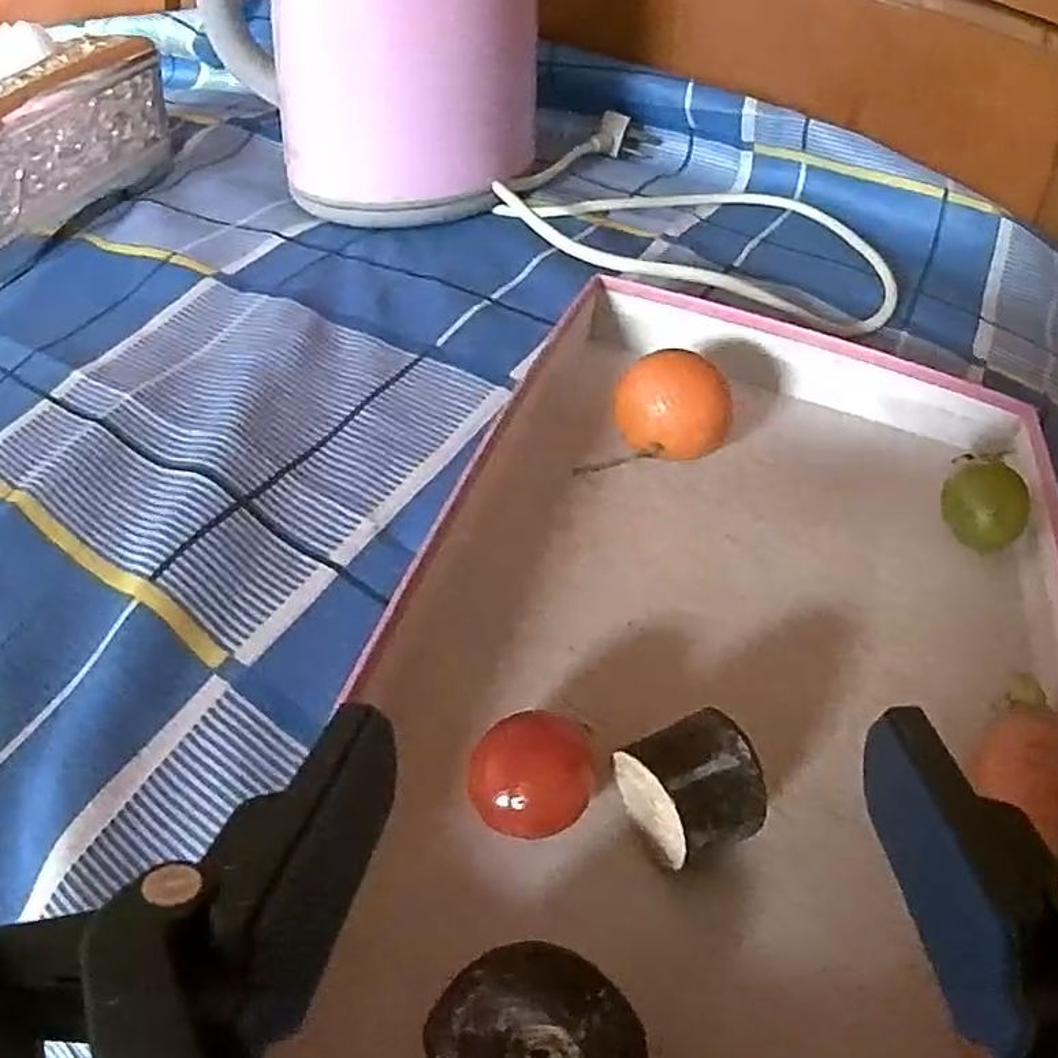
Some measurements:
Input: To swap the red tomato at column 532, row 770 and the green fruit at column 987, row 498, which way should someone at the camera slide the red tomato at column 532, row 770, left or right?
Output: right
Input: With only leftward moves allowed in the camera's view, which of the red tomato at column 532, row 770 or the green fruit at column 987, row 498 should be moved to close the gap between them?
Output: the green fruit
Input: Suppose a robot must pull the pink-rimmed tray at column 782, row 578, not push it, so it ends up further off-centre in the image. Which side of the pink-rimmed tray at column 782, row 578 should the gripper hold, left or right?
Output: right
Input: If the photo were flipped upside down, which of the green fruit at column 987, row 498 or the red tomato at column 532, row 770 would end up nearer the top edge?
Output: the red tomato
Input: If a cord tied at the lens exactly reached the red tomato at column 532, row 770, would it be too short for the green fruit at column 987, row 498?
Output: yes
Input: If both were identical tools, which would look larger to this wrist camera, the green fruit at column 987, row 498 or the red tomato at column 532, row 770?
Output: the red tomato
